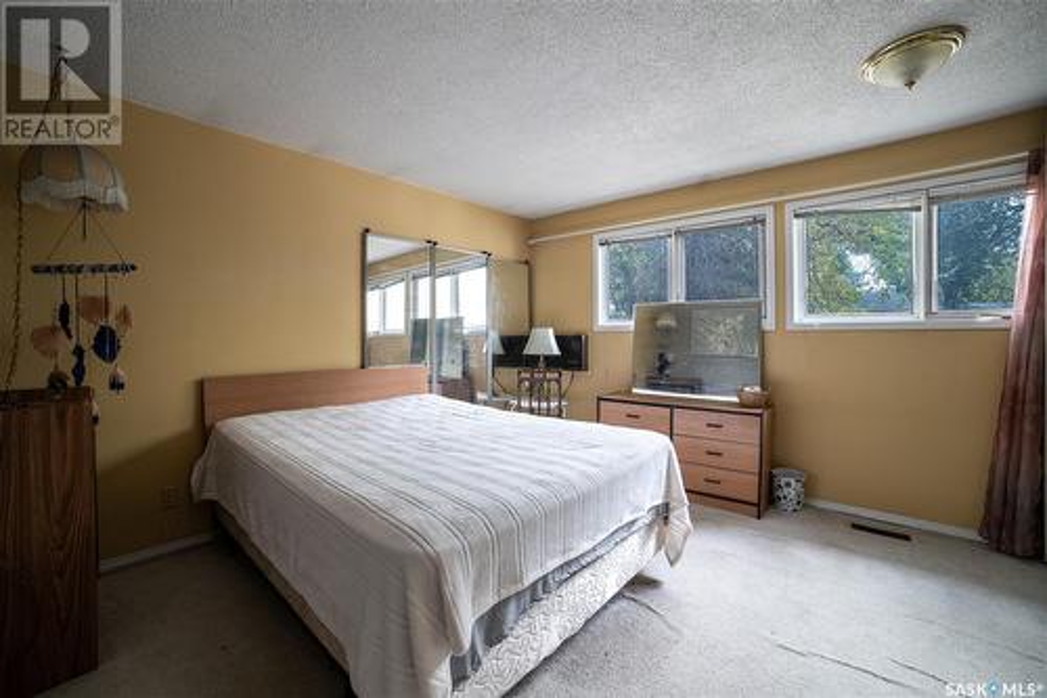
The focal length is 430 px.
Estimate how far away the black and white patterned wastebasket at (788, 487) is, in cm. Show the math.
Edges: (788, 467), (788, 511)
True size ≈ 32.2 cm
Size in pixels = 511 - 467 = 44 px
Distance from the camera = focal length · true size / size in pixels = 430 · 32.2 / 44 = 314.7 cm
